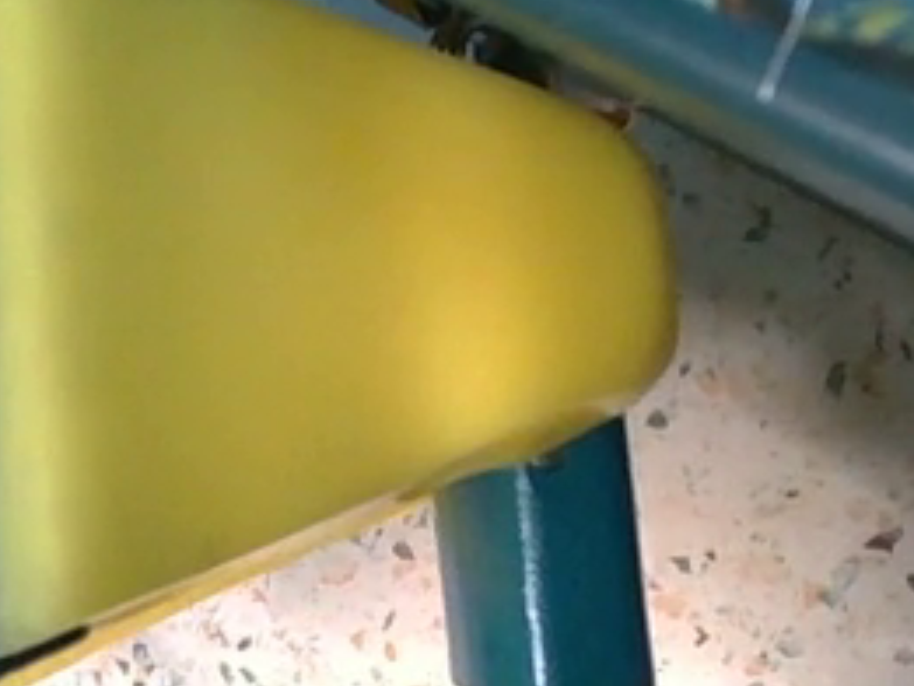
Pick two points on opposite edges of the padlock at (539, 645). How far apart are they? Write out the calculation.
True size: about 1.3 cm
Endpoints: (451, 655), (650, 634)
Size in pixels = sqrt((650 - 451)^2 + (655 - 634)^2) = 200 px
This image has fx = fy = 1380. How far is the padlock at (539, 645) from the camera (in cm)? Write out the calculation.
Distance = focal length * true size / size in pixels = 1380 * 1.3 / 200 = 9.0 cm
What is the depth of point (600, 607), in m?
0.087
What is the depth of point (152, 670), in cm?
17.3
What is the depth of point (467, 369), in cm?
7.1
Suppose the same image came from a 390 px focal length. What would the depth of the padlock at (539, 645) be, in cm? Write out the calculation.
Distance = focal length * true size / size in pixels = 390 * 1.3 / 200 = 2.5 cm
